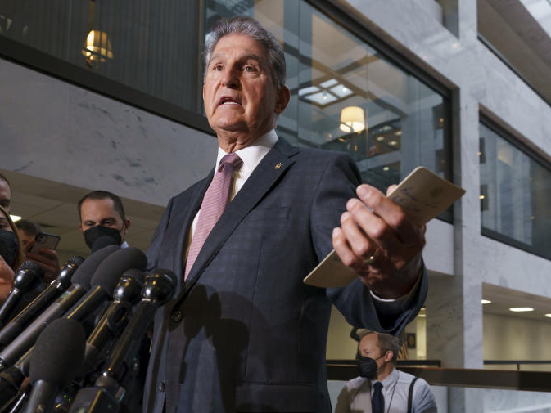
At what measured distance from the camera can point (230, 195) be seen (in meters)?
1.02

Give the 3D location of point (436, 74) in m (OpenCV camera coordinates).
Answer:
(2.15, -1.76, 8.16)

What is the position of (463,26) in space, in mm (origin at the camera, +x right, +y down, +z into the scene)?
(2615, -2510, 8552)

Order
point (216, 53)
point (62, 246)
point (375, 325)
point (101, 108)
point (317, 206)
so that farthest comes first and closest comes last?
point (62, 246) → point (101, 108) → point (216, 53) → point (317, 206) → point (375, 325)

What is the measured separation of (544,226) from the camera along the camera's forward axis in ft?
35.0

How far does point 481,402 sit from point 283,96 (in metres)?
1.88

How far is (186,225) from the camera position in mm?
1030

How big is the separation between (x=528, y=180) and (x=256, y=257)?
10.4 metres

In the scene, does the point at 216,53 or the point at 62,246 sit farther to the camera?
the point at 62,246

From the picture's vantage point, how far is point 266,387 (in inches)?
32.0

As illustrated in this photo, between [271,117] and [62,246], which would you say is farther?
[62,246]

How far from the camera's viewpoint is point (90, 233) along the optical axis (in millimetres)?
2524

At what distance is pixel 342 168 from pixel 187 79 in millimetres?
3973

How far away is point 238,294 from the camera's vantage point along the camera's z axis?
0.86m

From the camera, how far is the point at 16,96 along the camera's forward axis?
354 cm

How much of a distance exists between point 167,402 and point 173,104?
3.91m

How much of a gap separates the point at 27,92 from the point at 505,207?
307 inches

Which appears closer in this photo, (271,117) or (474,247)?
(271,117)

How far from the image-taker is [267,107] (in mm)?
1070

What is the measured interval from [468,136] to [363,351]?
19.1 feet

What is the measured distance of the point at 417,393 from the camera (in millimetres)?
2820

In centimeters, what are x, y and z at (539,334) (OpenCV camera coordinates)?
(721, 354, 1664)

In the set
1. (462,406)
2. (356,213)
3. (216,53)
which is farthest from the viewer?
(462,406)
